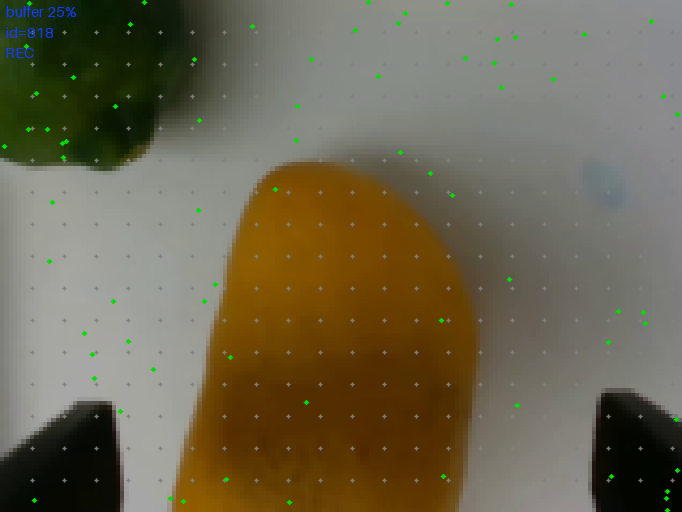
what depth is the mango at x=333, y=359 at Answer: The distance between the lens and the mango at x=333, y=359 is 135 mm.
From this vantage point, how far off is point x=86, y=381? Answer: From the lens, point x=86, y=381 is about 209 mm away.
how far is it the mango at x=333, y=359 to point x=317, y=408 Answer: The distance from the mango at x=333, y=359 to point x=317, y=408 is 10 mm.
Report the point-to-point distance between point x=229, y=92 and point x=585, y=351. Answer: The segment joining point x=229, y=92 and point x=585, y=351 has a length of 118 mm.
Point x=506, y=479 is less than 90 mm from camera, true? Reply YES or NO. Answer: NO
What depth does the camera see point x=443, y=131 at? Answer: Relative to the camera, point x=443, y=131 sits at a depth of 181 mm.
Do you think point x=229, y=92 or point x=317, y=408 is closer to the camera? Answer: Of point x=229, y=92 and point x=317, y=408, the one in front from the camera's view is point x=317, y=408.
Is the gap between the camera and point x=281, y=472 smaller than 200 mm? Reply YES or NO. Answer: YES
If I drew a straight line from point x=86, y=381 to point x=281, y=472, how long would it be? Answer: The straight-line distance between point x=86, y=381 and point x=281, y=472 is 99 mm.
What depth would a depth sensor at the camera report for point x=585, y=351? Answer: The camera sees point x=585, y=351 at a depth of 181 mm.
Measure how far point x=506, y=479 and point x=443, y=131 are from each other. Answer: Between point x=506, y=479 and point x=443, y=131, the distance is 95 mm.
